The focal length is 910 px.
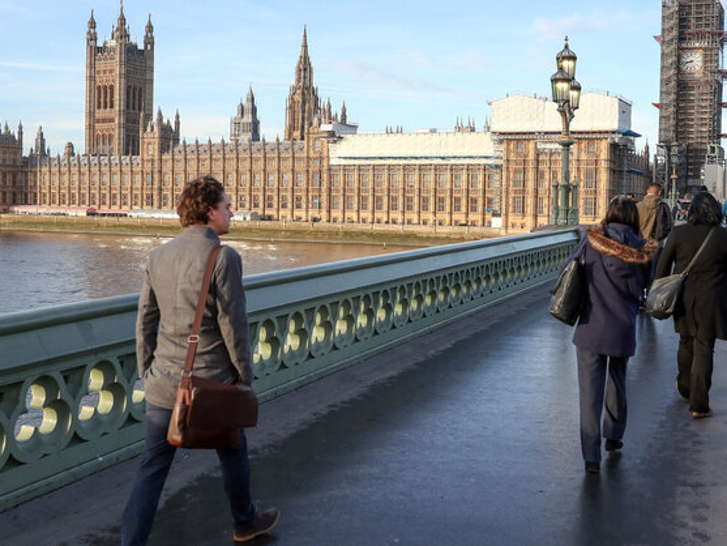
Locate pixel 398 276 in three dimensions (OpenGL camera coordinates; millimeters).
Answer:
(374, -35, -9641)

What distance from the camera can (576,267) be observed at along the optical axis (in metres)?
5.56

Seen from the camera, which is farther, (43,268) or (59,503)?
(43,268)

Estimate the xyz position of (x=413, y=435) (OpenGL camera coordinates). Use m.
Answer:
(0.34, -1.10, -6.14)

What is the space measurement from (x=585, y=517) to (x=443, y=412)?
228 cm

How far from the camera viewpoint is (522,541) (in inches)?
168

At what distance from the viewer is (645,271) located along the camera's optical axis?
572 cm

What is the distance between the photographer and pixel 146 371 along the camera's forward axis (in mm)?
3999

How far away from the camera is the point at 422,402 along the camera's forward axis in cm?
713

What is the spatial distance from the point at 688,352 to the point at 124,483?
4470 mm

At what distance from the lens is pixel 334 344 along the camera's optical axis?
825cm

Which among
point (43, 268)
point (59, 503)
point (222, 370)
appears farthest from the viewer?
point (43, 268)

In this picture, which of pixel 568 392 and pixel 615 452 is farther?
pixel 568 392

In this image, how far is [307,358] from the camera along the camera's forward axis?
307 inches

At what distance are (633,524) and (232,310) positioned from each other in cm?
231

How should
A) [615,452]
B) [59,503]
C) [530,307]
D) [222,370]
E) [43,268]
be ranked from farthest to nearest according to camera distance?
[43,268]
[530,307]
[615,452]
[59,503]
[222,370]

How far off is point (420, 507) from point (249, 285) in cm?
252

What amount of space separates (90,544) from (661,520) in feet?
9.13

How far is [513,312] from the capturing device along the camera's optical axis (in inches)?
510

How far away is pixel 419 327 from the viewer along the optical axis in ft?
34.5

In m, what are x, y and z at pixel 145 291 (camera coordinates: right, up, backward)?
(-0.94, -0.08, -3.96)

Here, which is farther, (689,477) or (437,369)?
(437,369)

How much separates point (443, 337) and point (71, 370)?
5980mm
